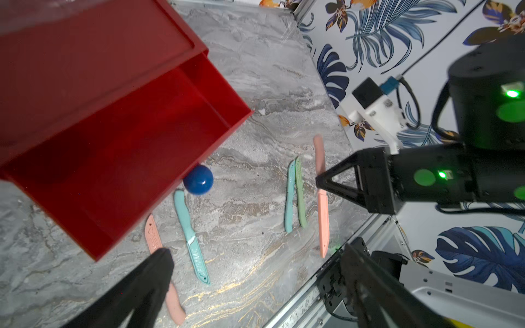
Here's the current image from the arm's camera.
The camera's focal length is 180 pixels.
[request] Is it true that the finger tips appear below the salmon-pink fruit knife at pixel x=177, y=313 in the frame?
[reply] No.
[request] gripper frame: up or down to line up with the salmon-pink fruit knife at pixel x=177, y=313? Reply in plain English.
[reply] Move down.
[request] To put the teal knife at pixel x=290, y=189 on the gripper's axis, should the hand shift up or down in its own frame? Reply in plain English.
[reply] You'd move down.
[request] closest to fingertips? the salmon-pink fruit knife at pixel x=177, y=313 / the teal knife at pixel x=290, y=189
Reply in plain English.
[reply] The salmon-pink fruit knife is the closer one.
